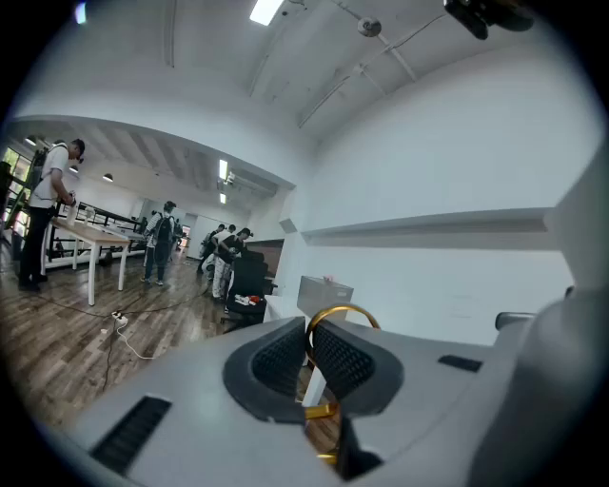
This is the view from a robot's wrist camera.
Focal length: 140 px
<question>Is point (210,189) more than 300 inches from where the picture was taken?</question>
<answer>no</answer>
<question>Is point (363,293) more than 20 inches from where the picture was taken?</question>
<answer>yes</answer>
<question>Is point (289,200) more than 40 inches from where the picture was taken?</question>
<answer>yes</answer>
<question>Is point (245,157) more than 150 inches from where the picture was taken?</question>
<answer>no</answer>
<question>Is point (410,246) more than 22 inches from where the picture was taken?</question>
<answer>yes</answer>
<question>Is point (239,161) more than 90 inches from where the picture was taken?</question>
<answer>no</answer>
